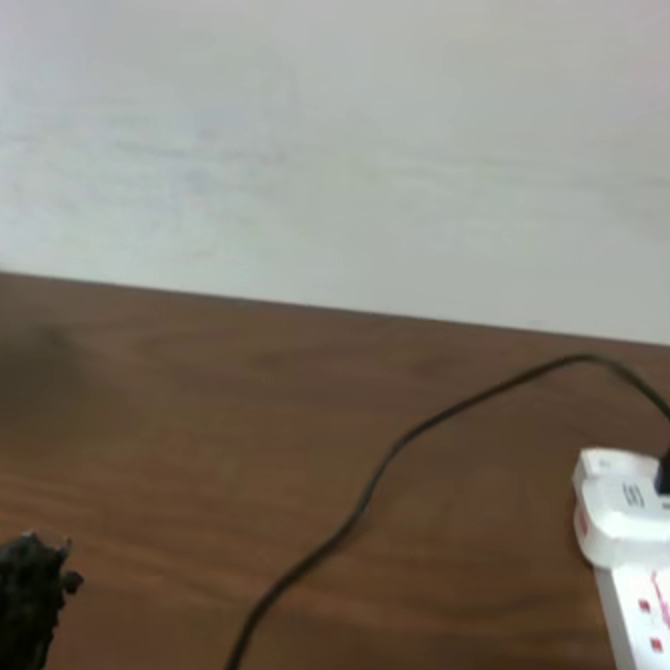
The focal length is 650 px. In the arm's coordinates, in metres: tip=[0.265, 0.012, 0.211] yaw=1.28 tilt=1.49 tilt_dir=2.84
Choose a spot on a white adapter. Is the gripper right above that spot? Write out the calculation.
White adapter: at (637, 523)
Where the gripper would land: below the image
Offset right in the image ≈ 0.148 m
Offset up in the image ≈ 0.189 m
Image right, in the arm's axes = (cos(yaw), sin(yaw)) = (cos(1.28), sin(1.28)) = (0.287, 0.958)
Image up, in the arm's axes = (-sin(yaw), cos(yaw)) = (-0.958, 0.287)
Move = offset right * image right + offset up * image up = 0.148 * (0.287, 0.958) + 0.189 * (-0.958, 0.287) = (-0.139, 0.196) m
Target = tip + move = (0.265, 0.012) + (-0.139, 0.196) = (0.126, 0.208) m
Distance to move = sqrt((-0.139)^2 + 0.196^2) = 0.240 m
Lined up (within 0.02 m)? 0.240 >= 0.02, so no
